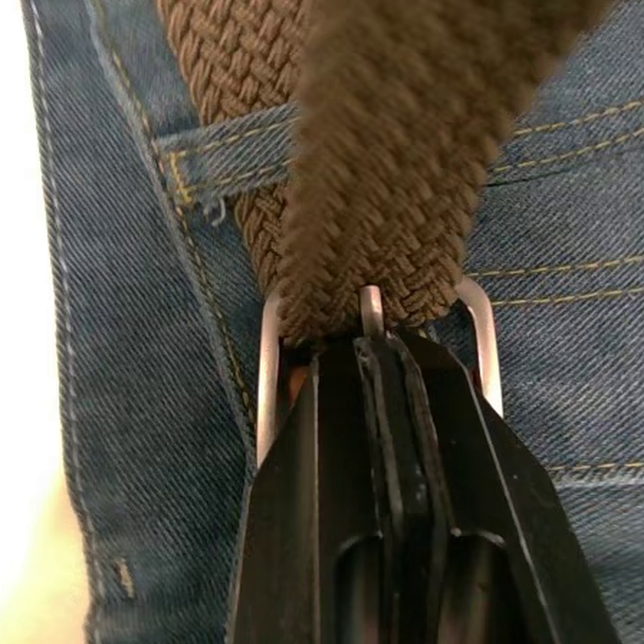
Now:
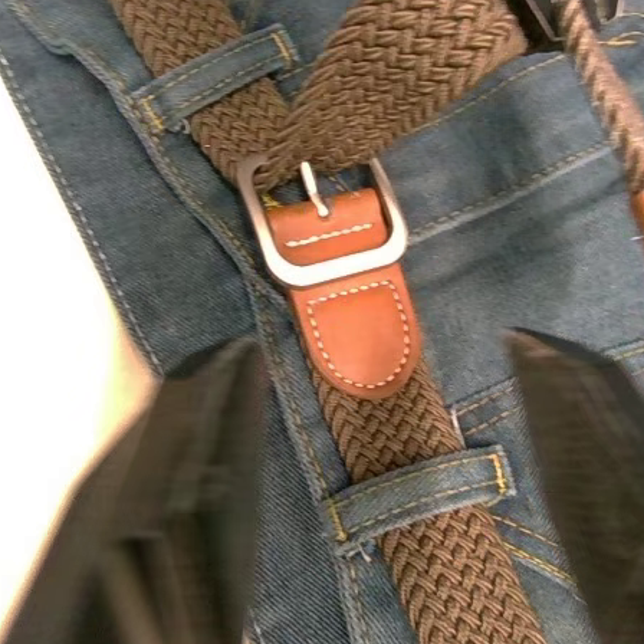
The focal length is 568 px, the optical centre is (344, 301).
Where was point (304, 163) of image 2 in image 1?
moved
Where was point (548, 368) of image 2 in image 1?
on the gripper
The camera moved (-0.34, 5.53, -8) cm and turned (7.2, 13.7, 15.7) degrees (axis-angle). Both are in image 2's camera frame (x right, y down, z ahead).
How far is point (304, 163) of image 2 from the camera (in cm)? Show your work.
Match in image 1: it moved, so can't triangulate
Estimated depth ~ 13.5 cm
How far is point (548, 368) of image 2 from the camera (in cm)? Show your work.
Match in image 1: it moves with the camera, so can't triangulate
Estimated depth ~ 8.2 cm
